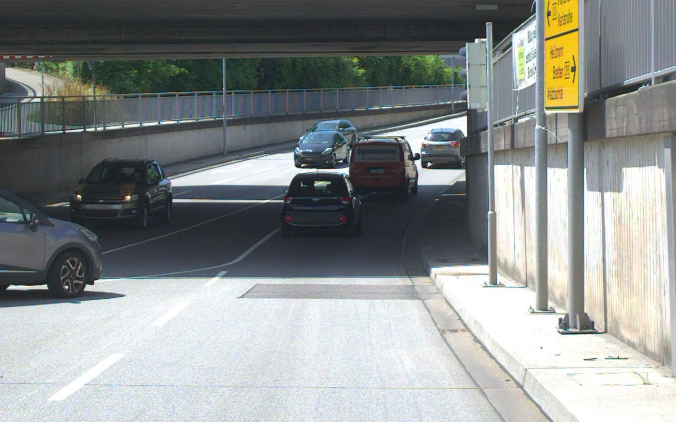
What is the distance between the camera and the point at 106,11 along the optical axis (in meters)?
33.0

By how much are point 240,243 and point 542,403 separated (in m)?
21.9

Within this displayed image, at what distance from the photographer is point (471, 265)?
25.5 m

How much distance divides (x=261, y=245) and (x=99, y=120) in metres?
25.0

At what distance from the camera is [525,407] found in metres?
11.2

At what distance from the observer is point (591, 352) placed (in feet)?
43.6

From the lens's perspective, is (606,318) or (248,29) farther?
(248,29)

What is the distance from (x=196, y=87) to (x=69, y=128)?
24.8 metres

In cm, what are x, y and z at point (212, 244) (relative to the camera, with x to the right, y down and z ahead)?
(-264, 71, 3264)

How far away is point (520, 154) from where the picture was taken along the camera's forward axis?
22298 millimetres

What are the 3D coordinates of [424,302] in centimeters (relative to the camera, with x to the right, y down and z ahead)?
(115, 121, 2044)

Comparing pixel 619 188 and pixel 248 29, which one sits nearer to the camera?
pixel 619 188

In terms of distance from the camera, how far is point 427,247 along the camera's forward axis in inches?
1256

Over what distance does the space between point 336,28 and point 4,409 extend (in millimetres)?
29831

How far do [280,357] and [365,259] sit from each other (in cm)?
1453

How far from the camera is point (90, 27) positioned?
39.1 meters

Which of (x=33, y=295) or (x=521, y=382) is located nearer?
(x=521, y=382)

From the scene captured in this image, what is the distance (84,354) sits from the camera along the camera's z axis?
1427 centimetres

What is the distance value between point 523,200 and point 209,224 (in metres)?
17.6

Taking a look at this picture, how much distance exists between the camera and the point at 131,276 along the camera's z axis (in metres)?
24.5

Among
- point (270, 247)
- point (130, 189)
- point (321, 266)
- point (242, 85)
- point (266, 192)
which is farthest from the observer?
point (242, 85)

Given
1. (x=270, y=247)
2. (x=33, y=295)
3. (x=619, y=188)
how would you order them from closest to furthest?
(x=619, y=188) → (x=33, y=295) → (x=270, y=247)

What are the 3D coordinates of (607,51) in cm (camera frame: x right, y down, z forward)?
(264, -156, 1516)
